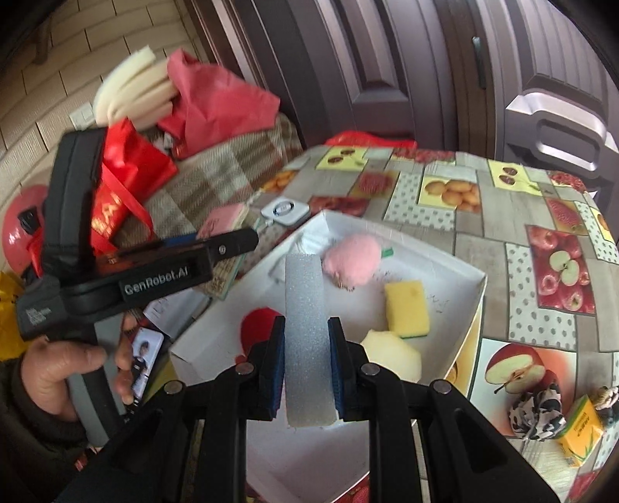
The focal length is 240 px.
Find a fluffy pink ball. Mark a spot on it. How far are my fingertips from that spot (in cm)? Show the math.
Where the fingertips would meet: pixel (308, 327), depth ≈ 12.9 cm
Fluffy pink ball: pixel (352, 261), depth ≈ 27.3 cm
Forward = object depth - fingertip depth = 27.3 - 12.9 = 14.4 cm
Right of the fingertips ≈ 5.2 cm
Down from the fingertips ≈ -3.6 cm
Total distance = √(forward² + right² + down²) = √(14.4² + 5.2² + (-3.6)²) = 15.7 cm
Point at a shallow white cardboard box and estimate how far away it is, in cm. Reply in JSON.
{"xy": [474, 306], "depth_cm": 19.6}
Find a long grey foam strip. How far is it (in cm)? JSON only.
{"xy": [308, 333], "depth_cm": 10.7}
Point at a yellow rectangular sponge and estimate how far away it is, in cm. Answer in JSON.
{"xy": [408, 308], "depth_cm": 22.3}
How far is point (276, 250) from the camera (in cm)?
32.3
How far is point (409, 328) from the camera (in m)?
0.211
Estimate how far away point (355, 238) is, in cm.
29.2
